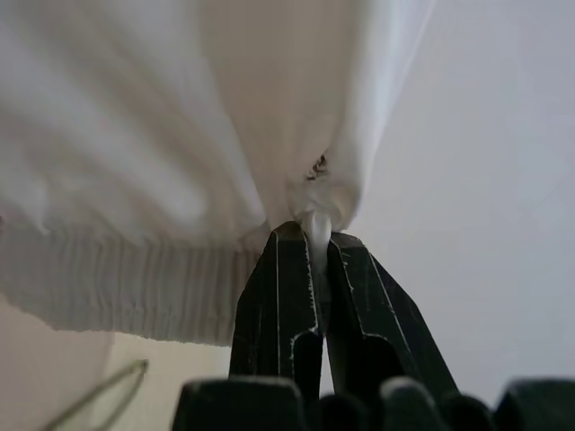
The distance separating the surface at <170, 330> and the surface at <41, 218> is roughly 5.2 centimeters.
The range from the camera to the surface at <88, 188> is 10.3 centimeters.
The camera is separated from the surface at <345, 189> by 7.9 centimeters.
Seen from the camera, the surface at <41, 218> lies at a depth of 10.8 centimeters.
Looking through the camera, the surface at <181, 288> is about 10.7 centimeters away.
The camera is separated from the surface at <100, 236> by 11.0 centimeters.
